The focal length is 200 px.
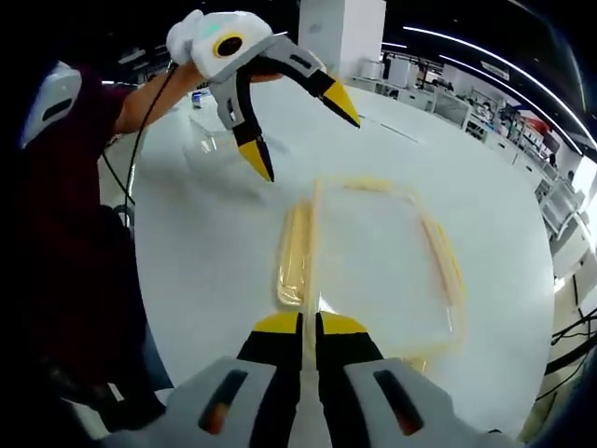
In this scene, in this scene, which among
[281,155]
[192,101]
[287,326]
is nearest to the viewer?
[287,326]

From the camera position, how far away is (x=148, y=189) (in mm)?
241

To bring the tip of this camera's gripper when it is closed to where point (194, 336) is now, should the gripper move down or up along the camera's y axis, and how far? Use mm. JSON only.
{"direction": "down", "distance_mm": 30}

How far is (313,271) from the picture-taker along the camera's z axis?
167 millimetres

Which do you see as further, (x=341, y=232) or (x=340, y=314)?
(x=341, y=232)

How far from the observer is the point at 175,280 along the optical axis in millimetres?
149

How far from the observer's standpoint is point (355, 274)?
166 mm

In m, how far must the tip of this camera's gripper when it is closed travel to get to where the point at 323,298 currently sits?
0.02

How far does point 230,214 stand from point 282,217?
6.0cm

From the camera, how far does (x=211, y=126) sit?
0.42m

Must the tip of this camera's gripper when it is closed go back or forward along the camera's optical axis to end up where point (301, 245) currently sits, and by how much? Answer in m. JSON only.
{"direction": "forward", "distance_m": 0.057}

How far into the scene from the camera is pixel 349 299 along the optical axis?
0.15m

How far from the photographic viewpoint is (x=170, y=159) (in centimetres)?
30.7

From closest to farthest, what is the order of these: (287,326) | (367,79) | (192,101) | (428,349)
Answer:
(287,326) → (428,349) → (192,101) → (367,79)

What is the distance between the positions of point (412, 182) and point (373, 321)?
225 millimetres

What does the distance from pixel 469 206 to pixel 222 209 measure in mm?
365

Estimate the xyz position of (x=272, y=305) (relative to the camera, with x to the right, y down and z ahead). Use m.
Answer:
(-0.030, 0.061, 0.144)

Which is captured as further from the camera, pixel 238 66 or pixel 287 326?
pixel 238 66

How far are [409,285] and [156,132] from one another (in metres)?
0.79

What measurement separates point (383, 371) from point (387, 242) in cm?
15.3

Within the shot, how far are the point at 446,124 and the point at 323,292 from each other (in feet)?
3.10

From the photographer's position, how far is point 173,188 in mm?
242

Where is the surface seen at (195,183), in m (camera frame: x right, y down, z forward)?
(-0.169, -0.065, 0.247)

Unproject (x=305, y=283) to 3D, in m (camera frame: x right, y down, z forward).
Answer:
(-0.005, 0.046, 0.159)

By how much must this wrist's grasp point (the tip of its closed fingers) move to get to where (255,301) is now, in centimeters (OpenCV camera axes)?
(-5.6, 0.4, 1.7)

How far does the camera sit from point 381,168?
0.950ft

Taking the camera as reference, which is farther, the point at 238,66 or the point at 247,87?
the point at 247,87
